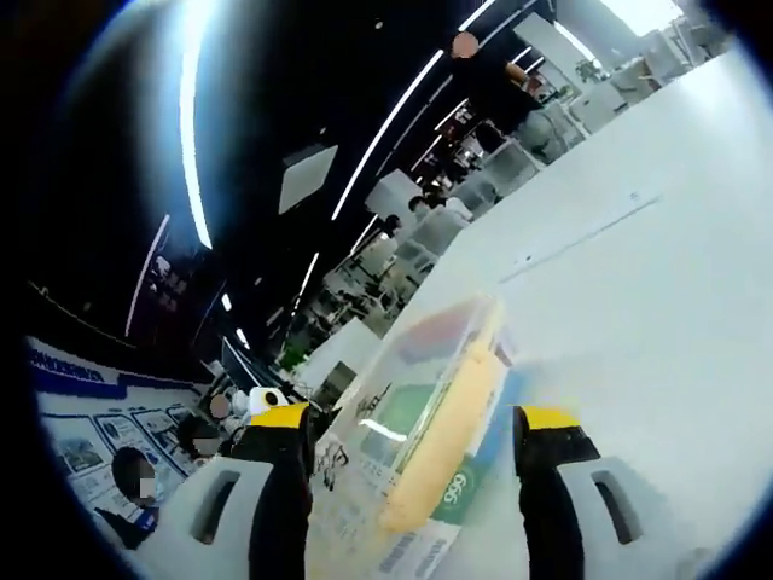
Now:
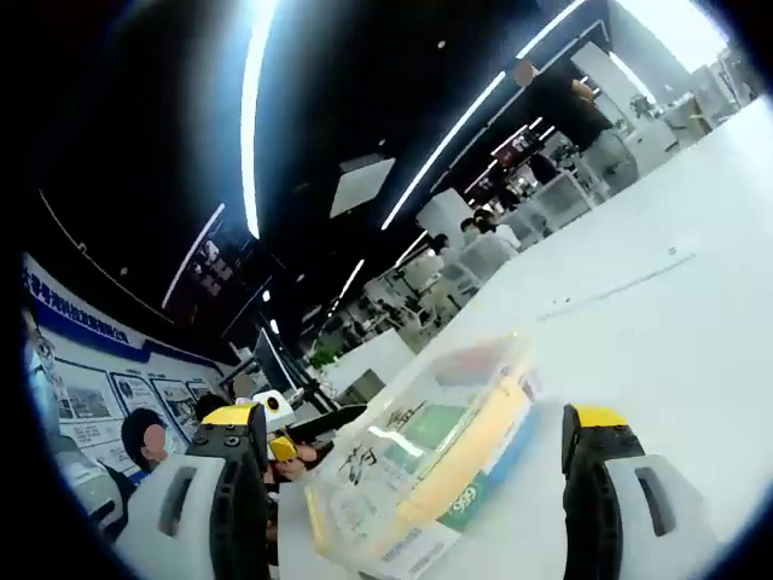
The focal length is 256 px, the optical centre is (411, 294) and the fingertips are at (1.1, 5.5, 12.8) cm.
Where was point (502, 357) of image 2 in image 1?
[467, 322]
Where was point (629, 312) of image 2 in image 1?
[598, 260]
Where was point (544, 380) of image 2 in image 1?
[518, 340]
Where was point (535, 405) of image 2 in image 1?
[514, 369]
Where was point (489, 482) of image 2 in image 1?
[479, 464]
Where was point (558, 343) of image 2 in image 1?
[525, 302]
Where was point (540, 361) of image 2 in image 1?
[508, 319]
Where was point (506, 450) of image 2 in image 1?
[490, 425]
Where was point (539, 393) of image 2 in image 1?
[515, 355]
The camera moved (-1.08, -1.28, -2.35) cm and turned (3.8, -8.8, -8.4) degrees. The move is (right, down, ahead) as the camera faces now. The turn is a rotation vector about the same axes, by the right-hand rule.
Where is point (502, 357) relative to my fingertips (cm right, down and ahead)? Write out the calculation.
Match in image 1: (467, 322)
Lens distortion: small
With the camera's turn undone = (467, 322) rotated by (-3.8, 8.8, 8.4) degrees = (504, 352)
Parallax in y = 352 − 357 = -5 px, too small to triangulate
Depth by eye ≈ 23.6 cm
Right of the camera ≈ 8.9 cm
Down from the camera ≈ 6.2 cm
Offset = (right, down, depth) − fingertips = (8.9, 6.2, 23.6) − (1.1, 5.5, 12.8) = (7.8, 0.7, 10.8) cm
Between the fingers? no
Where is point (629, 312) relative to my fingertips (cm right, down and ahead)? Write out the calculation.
Match in image 1: (598, 260)
Lens distortion: too large to triangulate
Depth by eye ≈ 22.1 cm
Right of the camera ≈ 25.8 cm
Down from the camera ≈ 2.1 cm
Offset = (right, down, depth) − fingertips = (25.8, 2.1, 22.1) − (1.1, 5.5, 12.8) = (24.7, -3.4, 9.3) cm
Between the fingers? no
